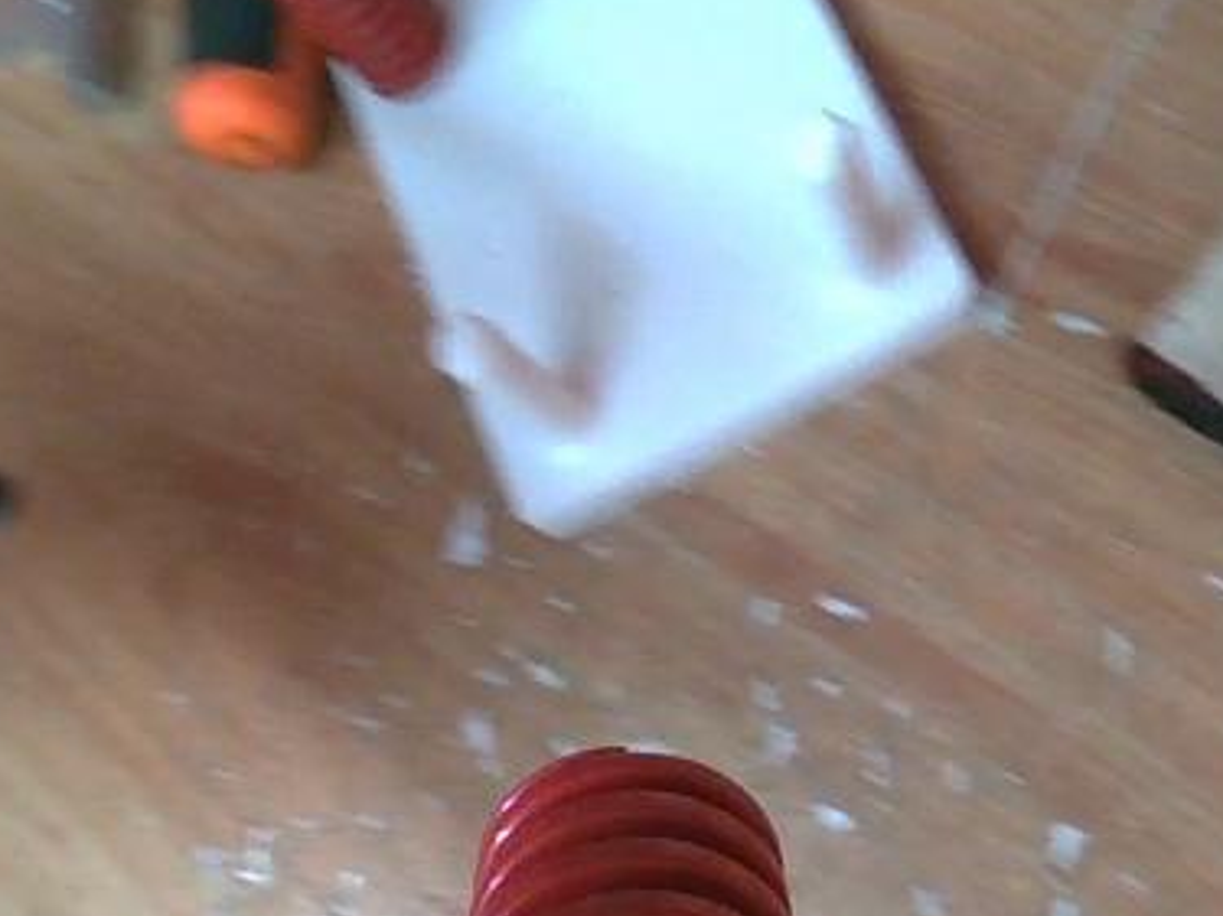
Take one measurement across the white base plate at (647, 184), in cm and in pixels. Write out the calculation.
True span ~ 12.1 cm
Edges: (425, 284), (856, 59)
Span in the image = sqrt((856 - 425)**2 + (284 - 59)**2) = 486 px
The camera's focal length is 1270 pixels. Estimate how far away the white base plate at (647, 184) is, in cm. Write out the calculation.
Distance from the camera = focal length * true span / span in the image = 1270 * 12.1 / 486 = 31.6 cm
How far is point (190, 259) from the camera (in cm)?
37.6
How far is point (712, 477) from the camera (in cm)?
31.5
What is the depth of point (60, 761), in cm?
36.7
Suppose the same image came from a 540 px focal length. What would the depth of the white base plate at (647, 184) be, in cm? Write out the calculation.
Distance from the camera = focal length * true span / span in the image = 540 * 12.1 / 486 = 13.4 cm
